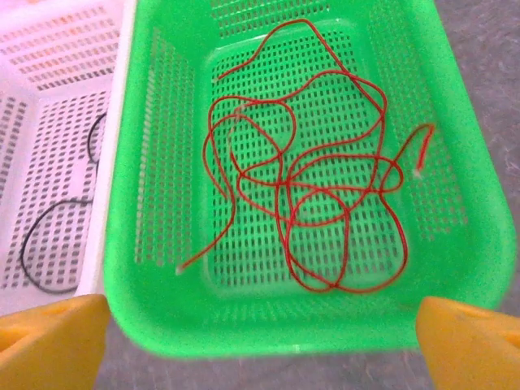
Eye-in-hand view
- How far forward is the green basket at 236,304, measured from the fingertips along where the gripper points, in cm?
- 14 centimeters
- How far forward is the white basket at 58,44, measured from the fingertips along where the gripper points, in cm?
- 36 centimeters
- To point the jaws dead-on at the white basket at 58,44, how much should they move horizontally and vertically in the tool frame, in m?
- 0.25 meters left, 0.07 meters up
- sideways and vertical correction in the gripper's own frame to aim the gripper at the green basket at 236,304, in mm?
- 24 millimeters left, 136 millimeters down
